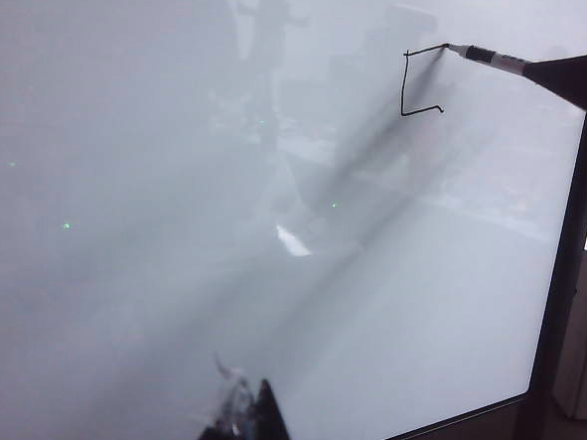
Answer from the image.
How far is the spot at pixel 480,190 located from the pen located at 487,55?
16.8cm
How far off is the spot at pixel 251,334 from the spot at pixel 52,344?
19.0cm
depth of the pen located at 487,55
45.7cm
How far away from the viewer does the spot at pixel 480,190 sit?
55.7cm
Work out how far the spot at pixel 70,164 is from the camera's viewpoint.
35.8cm
Please compute the straight-line distance between the spot at pixel 232,267 and the spot at pixel 440,332.
31.8cm
